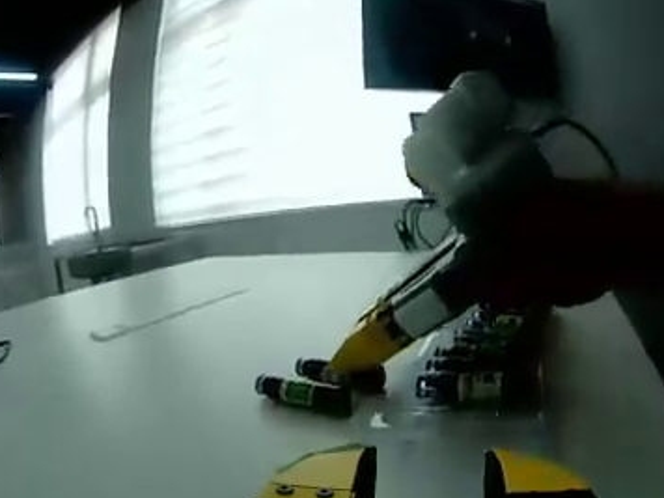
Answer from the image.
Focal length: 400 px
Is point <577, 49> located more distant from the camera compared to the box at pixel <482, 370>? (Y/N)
Y.
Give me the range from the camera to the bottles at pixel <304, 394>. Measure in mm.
About 249 mm from the camera.
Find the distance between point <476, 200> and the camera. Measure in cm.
Approximately 20.0 cm.
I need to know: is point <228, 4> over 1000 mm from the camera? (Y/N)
Y.
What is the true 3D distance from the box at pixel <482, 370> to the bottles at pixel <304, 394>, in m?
That's roughly 0.117 m.
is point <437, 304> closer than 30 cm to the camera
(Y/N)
Y.
